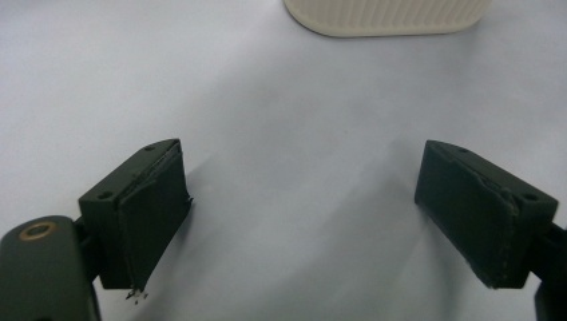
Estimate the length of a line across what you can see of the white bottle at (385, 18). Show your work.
True size ~ 8.7 cm
Endpoints: (296, 18), (479, 18)
Size in the image = 479 - 296 = 183 px
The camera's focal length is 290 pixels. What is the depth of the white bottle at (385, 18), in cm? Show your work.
Depth = focal length * true size / size in the image = 290 * 8.7 / 183 = 13.8 cm
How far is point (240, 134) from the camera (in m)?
0.11
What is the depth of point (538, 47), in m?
0.14
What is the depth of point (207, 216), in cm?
10.1
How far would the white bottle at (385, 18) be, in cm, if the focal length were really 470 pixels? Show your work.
Depth = focal length * true size / size in the image = 470 * 8.7 / 183 = 22.3 cm
